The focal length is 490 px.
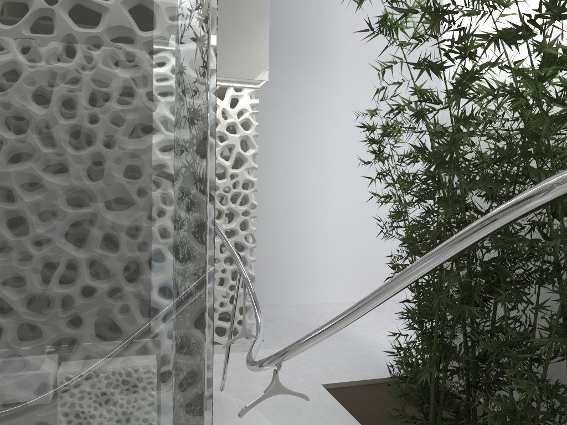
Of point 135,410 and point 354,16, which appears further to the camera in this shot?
point 354,16

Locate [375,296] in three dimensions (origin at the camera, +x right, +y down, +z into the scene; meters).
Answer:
(0.37, 0.34, 1.95)

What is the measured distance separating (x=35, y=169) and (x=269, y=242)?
7.37 m

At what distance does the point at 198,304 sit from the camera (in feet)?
3.19

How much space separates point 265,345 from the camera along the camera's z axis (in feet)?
19.9

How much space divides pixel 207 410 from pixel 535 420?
257 centimetres

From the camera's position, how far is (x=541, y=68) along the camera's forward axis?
2780 millimetres

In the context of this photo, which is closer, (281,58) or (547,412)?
(547,412)

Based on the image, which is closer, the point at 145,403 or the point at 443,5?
the point at 145,403

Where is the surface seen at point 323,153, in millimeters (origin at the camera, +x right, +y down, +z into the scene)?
(681, -1015, 8451)

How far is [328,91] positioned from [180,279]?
7.86 metres

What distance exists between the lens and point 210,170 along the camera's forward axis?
969 millimetres

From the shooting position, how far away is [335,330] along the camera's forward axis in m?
2.17

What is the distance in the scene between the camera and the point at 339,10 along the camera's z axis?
8444 millimetres

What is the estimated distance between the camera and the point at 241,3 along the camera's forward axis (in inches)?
207

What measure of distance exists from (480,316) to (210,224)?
2.60 m

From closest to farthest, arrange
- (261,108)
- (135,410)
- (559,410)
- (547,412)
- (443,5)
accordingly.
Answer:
(135,410) < (559,410) < (547,412) < (443,5) < (261,108)

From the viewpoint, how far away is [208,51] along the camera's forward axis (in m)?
0.96

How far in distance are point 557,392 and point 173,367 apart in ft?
8.80

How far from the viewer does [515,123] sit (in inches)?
163

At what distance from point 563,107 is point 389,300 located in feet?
21.7

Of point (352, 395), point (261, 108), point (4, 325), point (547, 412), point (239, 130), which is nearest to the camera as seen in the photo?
point (4, 325)

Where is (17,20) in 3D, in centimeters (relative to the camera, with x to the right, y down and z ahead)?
(-47, -34, 86)
